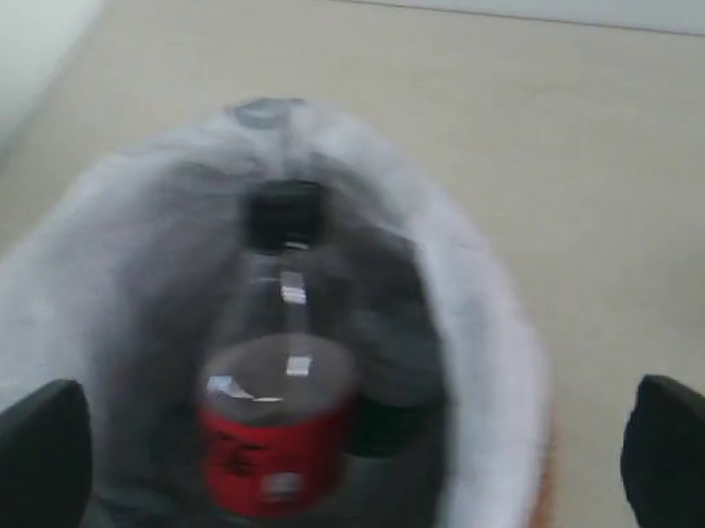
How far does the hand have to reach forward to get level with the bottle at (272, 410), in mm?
121 mm
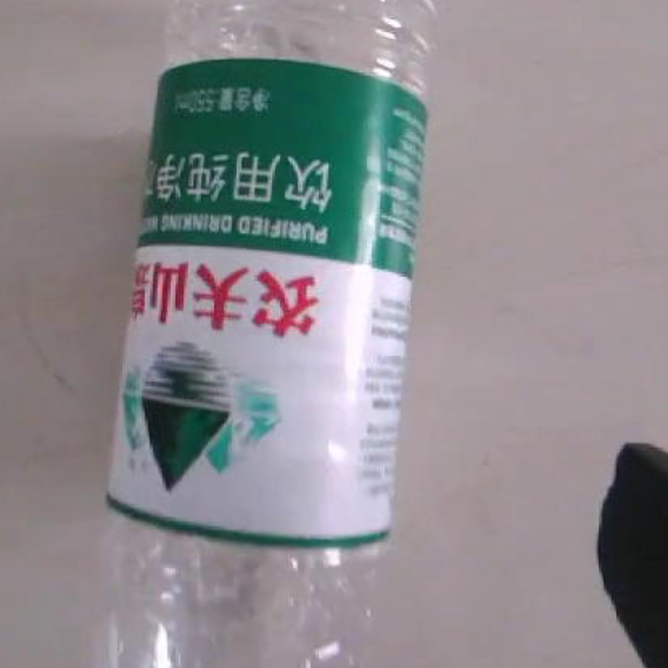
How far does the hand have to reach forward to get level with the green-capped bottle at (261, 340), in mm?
35 mm
